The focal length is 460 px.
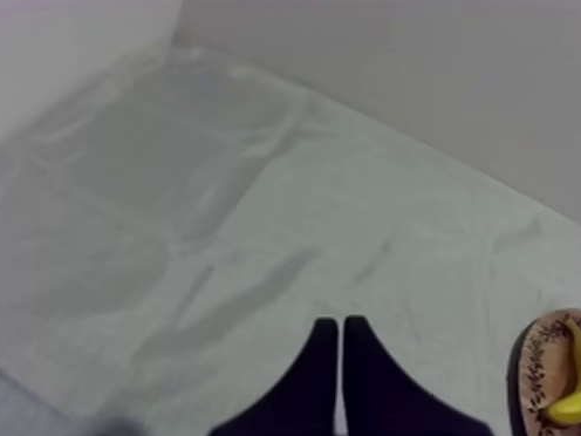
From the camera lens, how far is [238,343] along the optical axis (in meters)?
0.33

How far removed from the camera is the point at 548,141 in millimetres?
593

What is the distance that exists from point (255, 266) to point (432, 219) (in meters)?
0.23

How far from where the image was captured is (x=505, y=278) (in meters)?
0.47

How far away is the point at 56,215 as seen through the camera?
1.241 ft

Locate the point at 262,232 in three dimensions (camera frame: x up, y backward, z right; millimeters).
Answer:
(-14, -428, -26)

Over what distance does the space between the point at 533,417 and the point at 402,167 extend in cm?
36.6

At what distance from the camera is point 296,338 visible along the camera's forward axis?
1.134 ft

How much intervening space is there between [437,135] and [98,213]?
1.587ft

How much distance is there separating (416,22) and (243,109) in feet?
0.89

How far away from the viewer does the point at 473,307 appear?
42.4 centimetres

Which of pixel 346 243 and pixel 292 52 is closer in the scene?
pixel 346 243

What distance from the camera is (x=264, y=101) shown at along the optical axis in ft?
2.02

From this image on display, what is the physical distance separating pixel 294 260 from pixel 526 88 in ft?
1.41

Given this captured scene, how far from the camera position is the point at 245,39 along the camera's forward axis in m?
0.66

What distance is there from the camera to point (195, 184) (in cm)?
45.8

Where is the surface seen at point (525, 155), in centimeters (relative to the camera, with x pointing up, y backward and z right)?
(9.7, -61.6, 35.3)

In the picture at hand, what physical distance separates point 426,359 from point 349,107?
41.9 centimetres

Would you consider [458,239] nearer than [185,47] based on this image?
Yes

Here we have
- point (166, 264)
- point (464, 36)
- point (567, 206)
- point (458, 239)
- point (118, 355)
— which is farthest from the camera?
point (567, 206)

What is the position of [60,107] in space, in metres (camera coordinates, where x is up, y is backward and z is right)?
(0.134, -0.491, -0.283)

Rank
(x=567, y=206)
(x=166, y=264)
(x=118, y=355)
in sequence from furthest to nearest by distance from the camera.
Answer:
(x=567, y=206) → (x=166, y=264) → (x=118, y=355)

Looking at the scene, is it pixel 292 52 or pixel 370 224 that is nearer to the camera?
pixel 370 224
